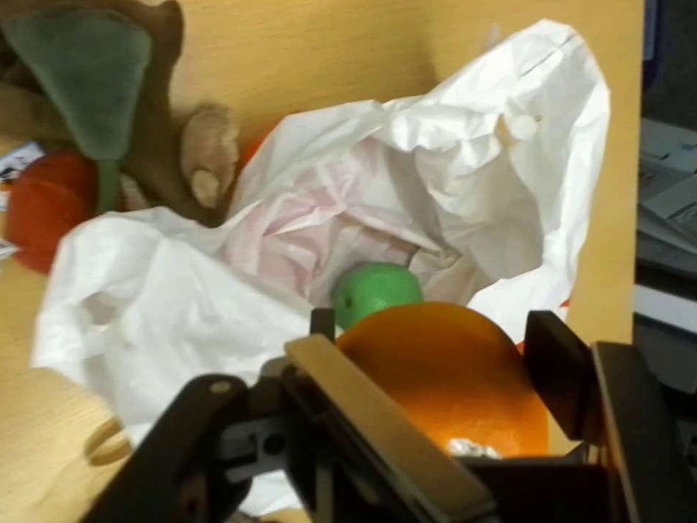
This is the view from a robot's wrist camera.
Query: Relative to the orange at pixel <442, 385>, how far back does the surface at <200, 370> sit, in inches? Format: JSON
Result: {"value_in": 5.1}
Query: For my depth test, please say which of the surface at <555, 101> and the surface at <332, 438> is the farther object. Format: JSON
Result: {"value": "surface at <555, 101>"}
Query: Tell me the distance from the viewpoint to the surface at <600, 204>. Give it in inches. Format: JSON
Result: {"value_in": 27.8}
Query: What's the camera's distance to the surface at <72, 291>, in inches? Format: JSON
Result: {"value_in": 10.2}
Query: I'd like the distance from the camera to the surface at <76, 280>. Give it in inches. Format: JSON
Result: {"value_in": 10.1}
